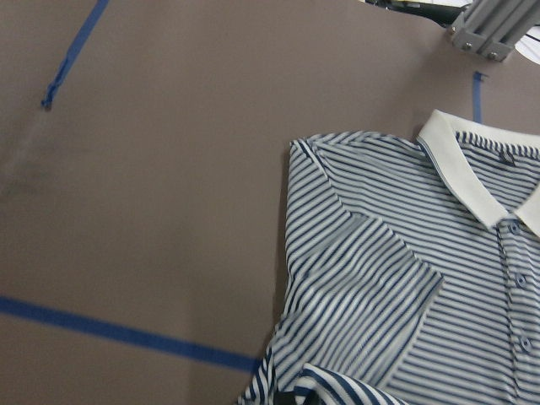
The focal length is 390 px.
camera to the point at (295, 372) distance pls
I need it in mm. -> 272mm
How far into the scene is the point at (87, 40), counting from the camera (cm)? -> 35.7cm
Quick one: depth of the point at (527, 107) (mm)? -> 448mm
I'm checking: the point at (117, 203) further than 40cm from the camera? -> nope
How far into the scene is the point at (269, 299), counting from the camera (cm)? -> 29.5cm
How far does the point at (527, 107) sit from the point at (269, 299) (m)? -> 0.380m
